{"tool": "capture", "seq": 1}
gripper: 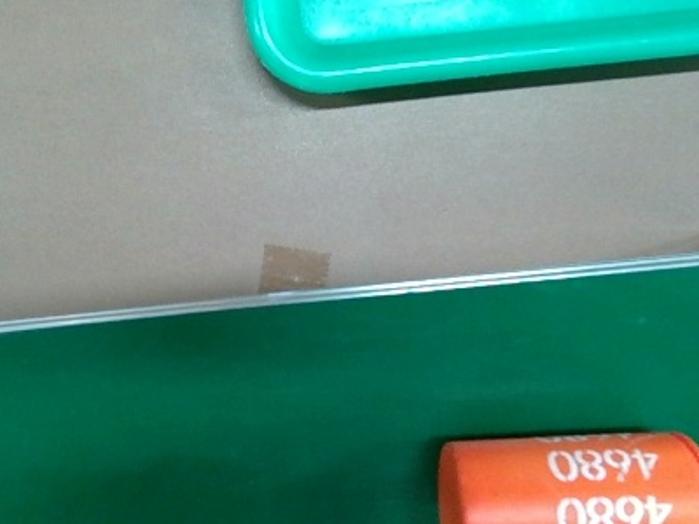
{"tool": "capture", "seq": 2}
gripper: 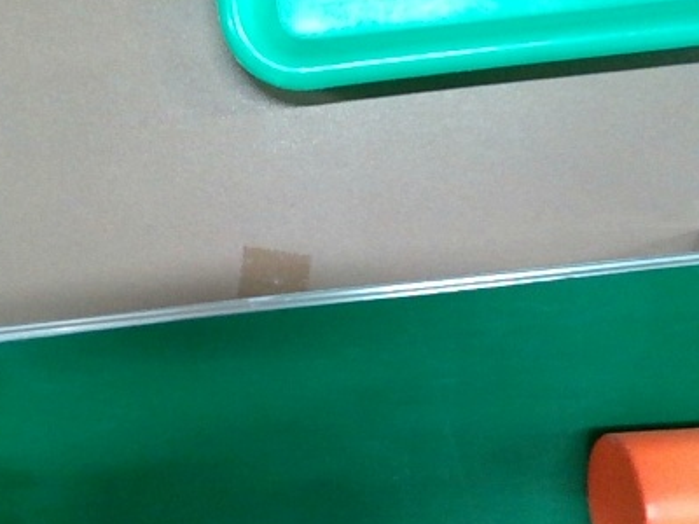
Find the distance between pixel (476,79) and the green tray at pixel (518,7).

Best guess: 1.2 inches.

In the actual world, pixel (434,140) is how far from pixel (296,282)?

~3.3 inches

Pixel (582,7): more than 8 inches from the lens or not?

Yep

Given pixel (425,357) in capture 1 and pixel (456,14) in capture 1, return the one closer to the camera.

Pixel (425,357) in capture 1, it seems.

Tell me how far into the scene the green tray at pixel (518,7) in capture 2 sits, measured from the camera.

It's roughly 11.2 inches from the lens.

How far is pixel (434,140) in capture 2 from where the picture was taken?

Around 11.4 inches.

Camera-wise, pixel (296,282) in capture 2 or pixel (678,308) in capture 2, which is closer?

Pixel (678,308) in capture 2 is closest.

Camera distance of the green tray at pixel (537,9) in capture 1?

Maybe 11.6 inches.

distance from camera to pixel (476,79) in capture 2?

Around 11.3 inches.

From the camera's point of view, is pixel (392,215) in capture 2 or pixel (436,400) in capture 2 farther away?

My answer is pixel (392,215) in capture 2.

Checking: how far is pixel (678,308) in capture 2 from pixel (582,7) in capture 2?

The distance is about 5.1 inches.

